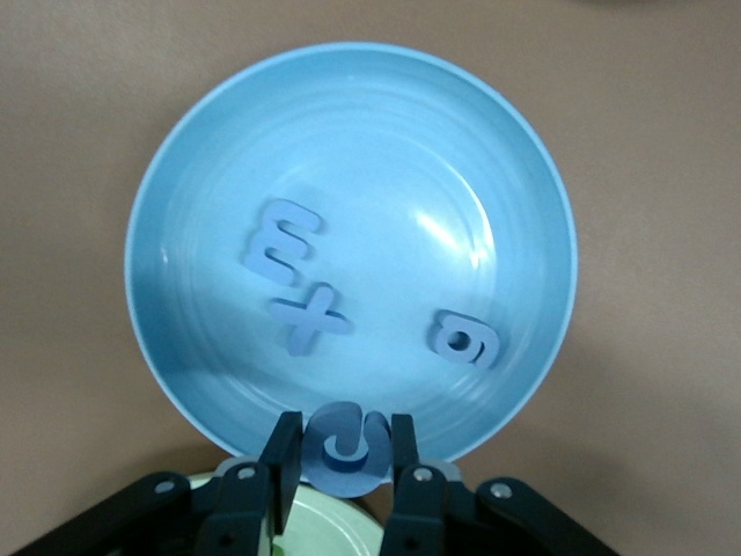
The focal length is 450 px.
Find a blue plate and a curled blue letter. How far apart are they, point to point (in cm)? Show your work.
Blue plate: at (347, 103), depth ≈ 19.1 cm
Curled blue letter: at (344, 450), depth ≈ 14.3 cm
Offset across the image ≈ 13.0 cm
Depth offset = 19.1 − 14.3 = 4.8 cm
Straight-line distance = √(offset across the image² + depth offset²) = √(13.0² + 4.8²) = 13.9 cm
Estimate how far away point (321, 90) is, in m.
0.186
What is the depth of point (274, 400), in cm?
22.2
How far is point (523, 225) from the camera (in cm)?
21.0
